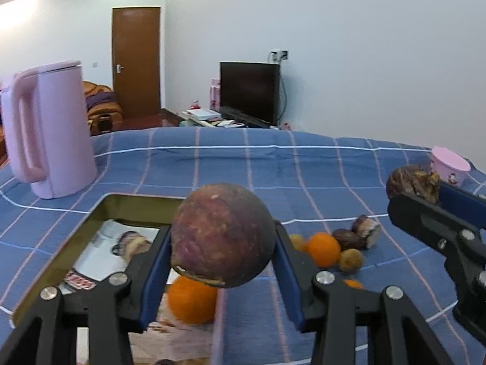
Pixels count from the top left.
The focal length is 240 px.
Prompt: is a 7 centimeters opening between the fingers too small for the large round purple-brown fruit seen at (x=222, y=231)?
Response: No.

Prompt: Which way does the large round purple-brown fruit seen at (x=222, y=231) need to move relative to the camera to reach the orange fruit seen at (x=324, y=249), farther or closer?
Response: farther

Prompt: Getting the blue checked cloth seen at (x=332, y=171) to the large round purple-brown fruit seen at (x=222, y=231) means moving it which way on screen, right or left?
Response: left

Prompt: For the orange fruit seen at (x=324, y=249) to reach the blue checked cloth seen at (x=332, y=171), which depth direction relative to the camera is needed: farther or closer?
Response: farther

Prompt: Which side of the image would the orange fruit seen at (x=324, y=249) move toward on its way to the large round purple-brown fruit seen at (x=222, y=231), the left or the right?
Response: left

Prompt: To be placed on the blue checked cloth seen at (x=332, y=171), does the orange fruit seen at (x=324, y=249) have to go down or up in the frame?
Response: up

Prompt: Within the camera frame, is the blue checked cloth seen at (x=332, y=171) situated up or down from the large round purple-brown fruit seen at (x=222, y=231)?
Response: up

